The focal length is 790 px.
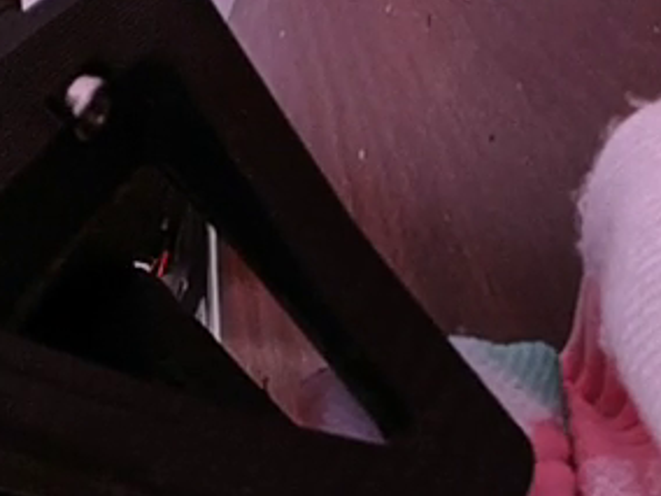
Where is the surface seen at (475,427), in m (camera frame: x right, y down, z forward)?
(0.016, 0.020, 0.084)

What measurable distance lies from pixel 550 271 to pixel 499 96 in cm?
4.5

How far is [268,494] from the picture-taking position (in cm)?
7.2

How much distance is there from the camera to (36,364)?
0.222 ft

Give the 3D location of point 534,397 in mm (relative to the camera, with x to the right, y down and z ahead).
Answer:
(26, 19, 97)

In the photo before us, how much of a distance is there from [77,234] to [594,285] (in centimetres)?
6.0

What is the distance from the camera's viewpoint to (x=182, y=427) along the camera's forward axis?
0.07 meters

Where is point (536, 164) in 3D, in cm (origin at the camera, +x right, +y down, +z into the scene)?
(3.6, -1.5, 13.6)

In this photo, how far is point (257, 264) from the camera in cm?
9.0

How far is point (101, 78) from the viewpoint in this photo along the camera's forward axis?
83 mm

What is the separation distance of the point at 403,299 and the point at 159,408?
0.03m

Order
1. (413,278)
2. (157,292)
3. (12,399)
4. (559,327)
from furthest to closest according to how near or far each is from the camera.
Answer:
(413,278), (157,292), (559,327), (12,399)

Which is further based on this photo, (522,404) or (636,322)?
(522,404)

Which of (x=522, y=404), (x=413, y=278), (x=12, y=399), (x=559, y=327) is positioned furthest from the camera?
(x=413, y=278)

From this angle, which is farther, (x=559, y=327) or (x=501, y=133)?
(x=501, y=133)

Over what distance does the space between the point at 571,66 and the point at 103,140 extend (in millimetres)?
83

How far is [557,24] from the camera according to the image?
139 mm

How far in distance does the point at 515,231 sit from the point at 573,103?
0.03 m

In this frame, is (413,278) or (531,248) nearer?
(531,248)

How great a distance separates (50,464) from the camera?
0.07 meters

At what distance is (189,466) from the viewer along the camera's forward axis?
2.76 inches

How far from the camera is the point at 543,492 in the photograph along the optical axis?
0.291 feet

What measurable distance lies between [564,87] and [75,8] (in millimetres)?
85
